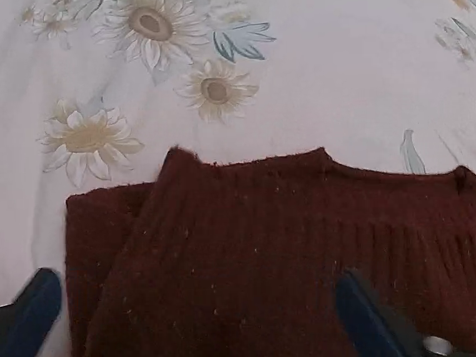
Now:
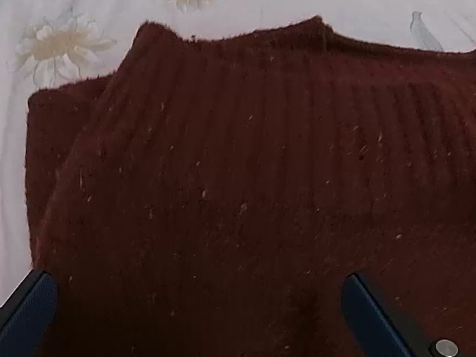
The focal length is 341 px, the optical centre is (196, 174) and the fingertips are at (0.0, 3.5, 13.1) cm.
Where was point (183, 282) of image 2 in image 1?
out of view
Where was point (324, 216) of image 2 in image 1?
[304, 327]
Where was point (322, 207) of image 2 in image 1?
[305, 325]
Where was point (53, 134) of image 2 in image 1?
[93, 245]
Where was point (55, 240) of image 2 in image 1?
[102, 342]
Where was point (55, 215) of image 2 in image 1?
[101, 324]
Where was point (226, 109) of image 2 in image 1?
[239, 239]
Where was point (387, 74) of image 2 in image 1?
[371, 208]
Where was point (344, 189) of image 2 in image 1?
[322, 312]
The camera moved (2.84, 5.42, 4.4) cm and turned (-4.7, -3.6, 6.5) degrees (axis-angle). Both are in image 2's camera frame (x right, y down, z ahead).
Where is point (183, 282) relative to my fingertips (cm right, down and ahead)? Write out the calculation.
In image 1: out of view, so can't triangulate
Estimated depth ≈ 13.6 cm
Right of the camera ≈ -0.6 cm
Down from the camera ≈ 4.5 cm
Offset = (right, down, depth) - fingertips = (-0.6, 4.5, 13.6) - (0.0, 3.5, 13.1) = (-0.6, 1.0, 0.5) cm
Between the fingers? maybe
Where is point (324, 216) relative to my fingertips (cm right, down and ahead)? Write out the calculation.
In image 1: (304, 327)
Lens distortion: too large to triangulate
Estimated depth ≈ 14.8 cm
Right of the camera ≈ 5.9 cm
Down from the camera ≈ 1.9 cm
Offset = (right, down, depth) - fingertips = (5.9, 1.9, 14.8) - (0.0, 3.5, 13.1) = (5.9, -1.6, 1.7) cm
Between the fingers? no
